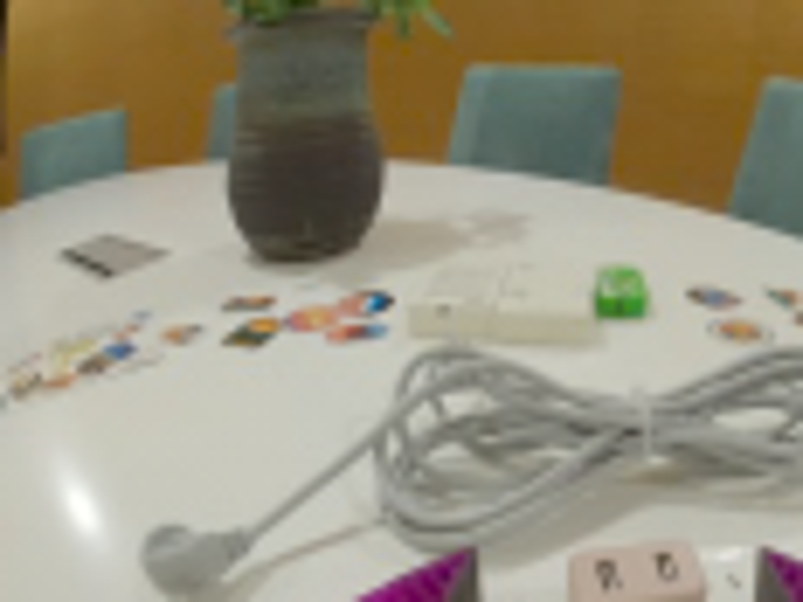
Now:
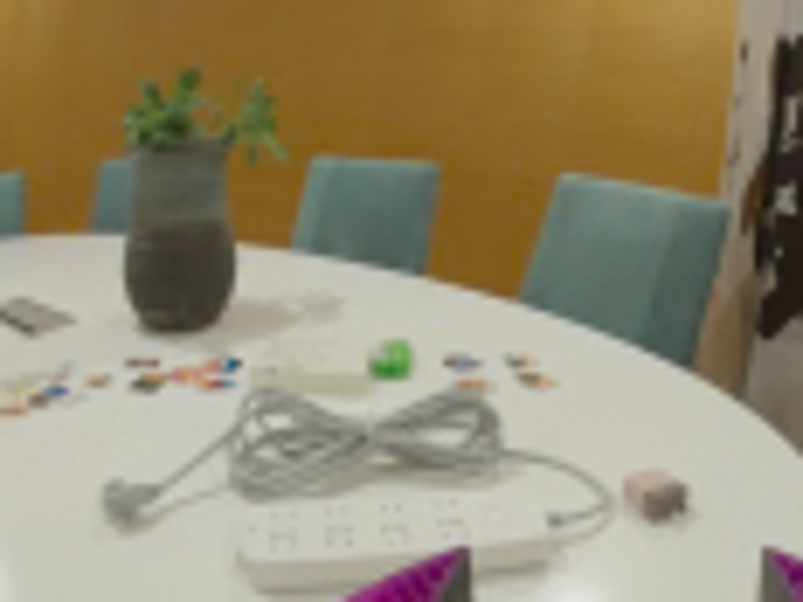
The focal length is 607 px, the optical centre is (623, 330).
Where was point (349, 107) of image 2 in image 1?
[498, 25]
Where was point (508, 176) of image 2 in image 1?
[680, 93]
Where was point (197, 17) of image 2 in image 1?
out of view
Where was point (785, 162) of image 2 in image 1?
out of view
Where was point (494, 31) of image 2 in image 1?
out of view
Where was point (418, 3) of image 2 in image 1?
out of view
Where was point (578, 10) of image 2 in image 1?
out of view
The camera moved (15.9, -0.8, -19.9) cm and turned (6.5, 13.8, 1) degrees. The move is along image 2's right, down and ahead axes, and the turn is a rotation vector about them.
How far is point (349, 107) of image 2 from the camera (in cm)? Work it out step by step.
Same point in image 1: (498, 25)
Lens distortion: too large to triangulate
Depth by eye ≈ 274.1 cm
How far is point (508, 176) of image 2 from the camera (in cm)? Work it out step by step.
Same point in image 1: (680, 93)
Lens distortion: too large to triangulate
Depth by eye ≈ 274.4 cm
